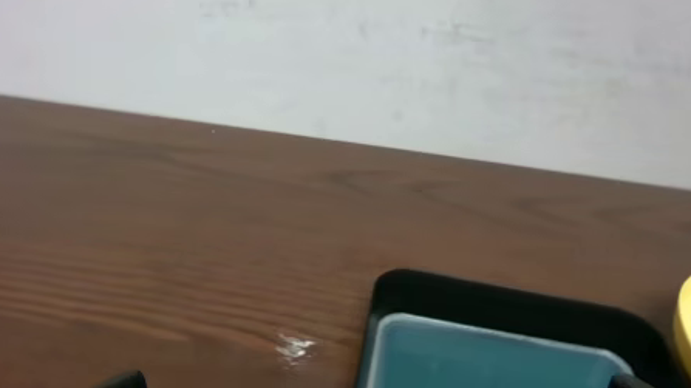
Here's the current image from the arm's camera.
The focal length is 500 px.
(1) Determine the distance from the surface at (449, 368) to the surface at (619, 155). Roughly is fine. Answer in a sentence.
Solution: The direct distance between the surface at (449, 368) and the surface at (619, 155) works out to 16 in.
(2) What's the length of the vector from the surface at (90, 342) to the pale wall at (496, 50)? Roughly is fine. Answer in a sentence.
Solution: In the real scene, the surface at (90, 342) and the pale wall at (496, 50) are separated by 18 in, point to point.
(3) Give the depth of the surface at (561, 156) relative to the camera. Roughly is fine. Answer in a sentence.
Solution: Measured from the camera, the surface at (561, 156) is 23 in away.
